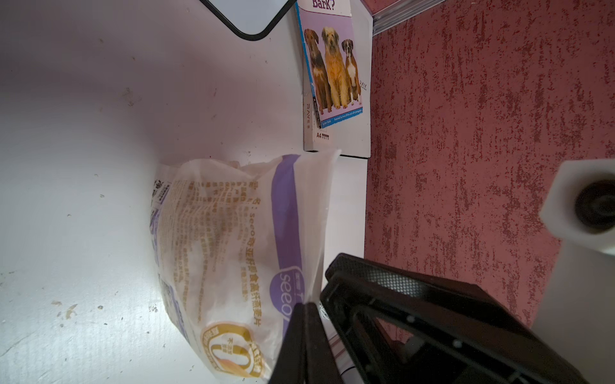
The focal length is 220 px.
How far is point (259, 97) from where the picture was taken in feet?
1.001

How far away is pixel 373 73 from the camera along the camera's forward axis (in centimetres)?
61.9

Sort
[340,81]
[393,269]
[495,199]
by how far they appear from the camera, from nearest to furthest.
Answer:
[393,269] → [340,81] → [495,199]

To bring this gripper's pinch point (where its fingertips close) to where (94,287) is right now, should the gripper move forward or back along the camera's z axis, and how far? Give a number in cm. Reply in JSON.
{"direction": "forward", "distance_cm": 9.1}

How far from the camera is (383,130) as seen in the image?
0.593 metres

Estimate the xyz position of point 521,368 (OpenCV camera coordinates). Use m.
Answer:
(0.065, 0.050, 0.065)

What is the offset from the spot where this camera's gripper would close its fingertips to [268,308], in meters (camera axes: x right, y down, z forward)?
(-0.018, 0.003, 0.010)

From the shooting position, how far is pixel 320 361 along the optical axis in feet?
0.207

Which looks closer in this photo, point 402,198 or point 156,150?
point 156,150

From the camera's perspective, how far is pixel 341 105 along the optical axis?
0.408 metres

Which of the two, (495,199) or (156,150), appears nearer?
(156,150)

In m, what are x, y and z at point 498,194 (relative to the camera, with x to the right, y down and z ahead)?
(0.384, 0.006, 0.427)

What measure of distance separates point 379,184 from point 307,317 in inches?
21.80

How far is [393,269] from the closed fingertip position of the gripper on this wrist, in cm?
4.9

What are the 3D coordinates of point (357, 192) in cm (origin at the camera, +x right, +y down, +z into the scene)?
(12.4, 0.3, 51.1)

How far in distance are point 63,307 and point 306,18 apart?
42.1 cm

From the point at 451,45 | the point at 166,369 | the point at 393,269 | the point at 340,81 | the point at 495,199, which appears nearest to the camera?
the point at 393,269

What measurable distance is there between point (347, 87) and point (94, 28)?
35.6cm

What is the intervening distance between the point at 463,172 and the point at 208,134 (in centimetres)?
50.4

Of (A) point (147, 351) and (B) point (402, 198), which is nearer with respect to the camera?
(A) point (147, 351)

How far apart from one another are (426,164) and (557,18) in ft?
1.013

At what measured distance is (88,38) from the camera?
181 mm

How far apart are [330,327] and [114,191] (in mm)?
299

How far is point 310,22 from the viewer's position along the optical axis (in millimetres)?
340

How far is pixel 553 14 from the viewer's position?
0.386 metres

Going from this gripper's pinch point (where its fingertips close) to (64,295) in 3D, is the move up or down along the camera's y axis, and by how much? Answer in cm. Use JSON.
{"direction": "down", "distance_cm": 2.9}

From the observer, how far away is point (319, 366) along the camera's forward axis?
0.203 ft
